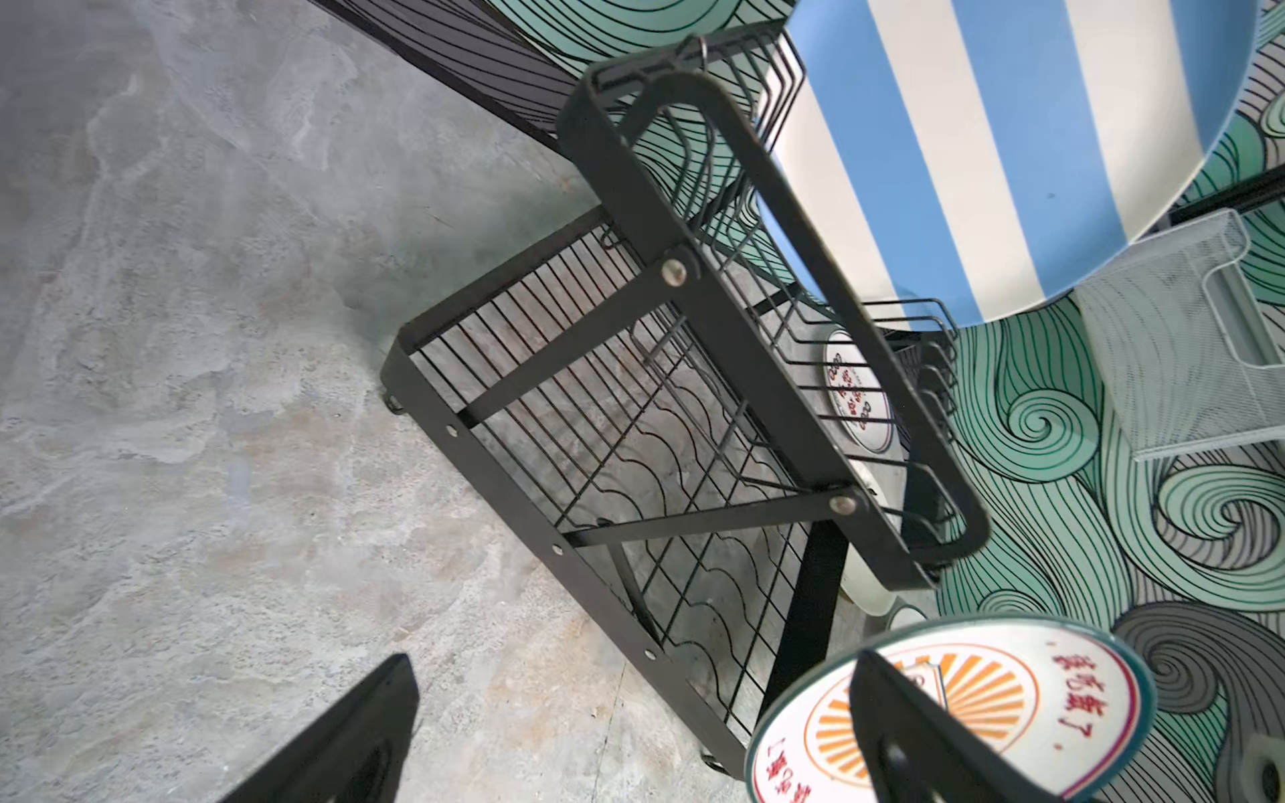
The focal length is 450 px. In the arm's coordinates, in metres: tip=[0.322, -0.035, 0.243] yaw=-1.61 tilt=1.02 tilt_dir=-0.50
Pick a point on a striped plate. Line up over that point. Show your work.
Striped plate: pixel (997, 138)
Spot straight below the gripper: (397, 642)
Gap right in the picture ≈ 0.187 m
Gap up in the picture ≈ 0.223 m
Picture right, in the arm's axes = (cos(yaw), sin(yaw)) = (cos(-1.61), sin(-1.61)) = (-0.039, -0.999)
Picture up, in the arm's axes = (-sin(yaw), cos(yaw)) = (0.999, -0.039)
Move = gap right × picture right + gap up × picture up = 0.187 × (-0.039, -0.999) + 0.223 × (0.999, -0.039) = (0.215, -0.196) m
Target = tip + move = (0.322, -0.035) + (0.215, -0.196) = (0.537, -0.231) m
Length of the move = √(0.215² + (-0.196)²) = 0.291 m
Already lined up (within 0.02 m)? 0.291 ≥ 0.02, so no
